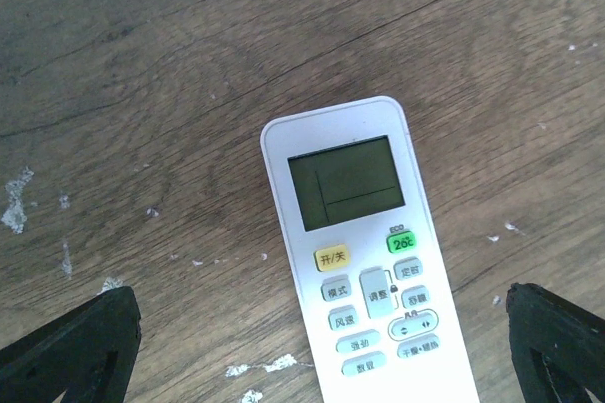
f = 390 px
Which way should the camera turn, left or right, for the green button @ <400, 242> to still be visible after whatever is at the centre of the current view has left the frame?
right
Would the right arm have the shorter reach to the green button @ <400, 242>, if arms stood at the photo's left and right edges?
yes
